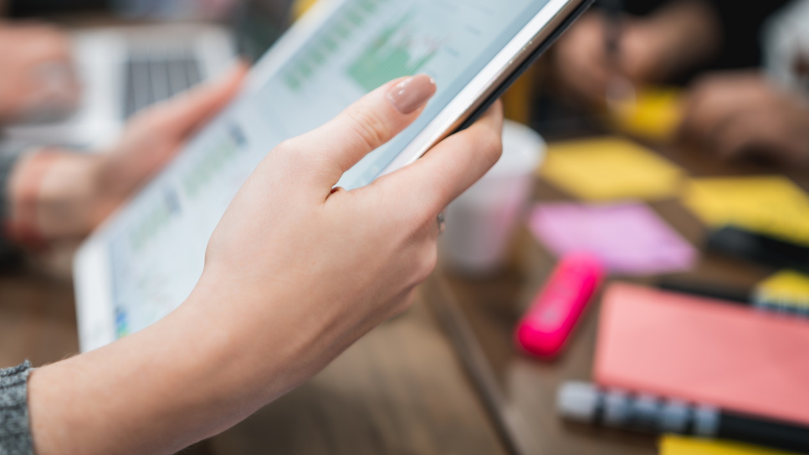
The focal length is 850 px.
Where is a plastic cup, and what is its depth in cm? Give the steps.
Pixel: (491, 206)
Endpoints: (456, 272), (532, 130)
Size in the image = √((532 - 456)² + (272 - 130)²) = 161 px
Real size ≈ 7.5 cm
Depth = focal length × real size / size in the image = 850 × 7.5 / 161 = 39.6 cm
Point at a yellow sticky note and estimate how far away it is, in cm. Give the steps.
Pixel: (610, 170)
Endpoints: (544, 162), (682, 178)
Size in the image = √((682 - 544)² + (178 - 162)²) = 139 px
Real size ≈ 8.2 cm
Depth = focal length × real size / size in the image = 850 × 8.2 / 139 = 50.1 cm
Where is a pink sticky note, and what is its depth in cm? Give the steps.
Pixel: (614, 235)
Endpoints: (530, 219), (693, 255)
Size in the image = √((693 - 530)² + (255 - 219)²) = 167 px
Real size ≈ 8.5 cm
Depth = focal length × real size / size in the image = 850 × 8.5 / 167 = 43.3 cm
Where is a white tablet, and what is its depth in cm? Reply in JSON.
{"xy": [343, 50], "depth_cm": 32.7}
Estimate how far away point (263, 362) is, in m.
0.235
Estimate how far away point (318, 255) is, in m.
0.241
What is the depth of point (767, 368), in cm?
33.6
